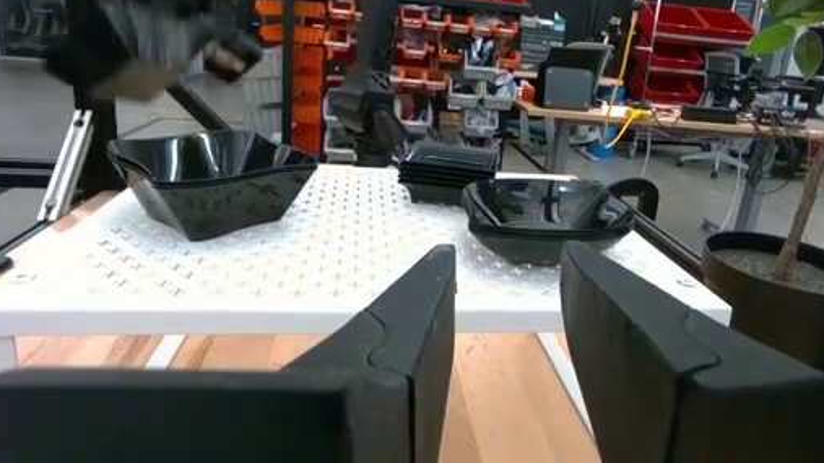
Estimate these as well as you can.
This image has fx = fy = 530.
(1) Lateral offset direction of the white board at 338,260 relative to the TCP: left or right?
Solution: left
(2) Distance the end effector must still advance to come level with the white board at 338,260?
Solution: ~5.0 inches
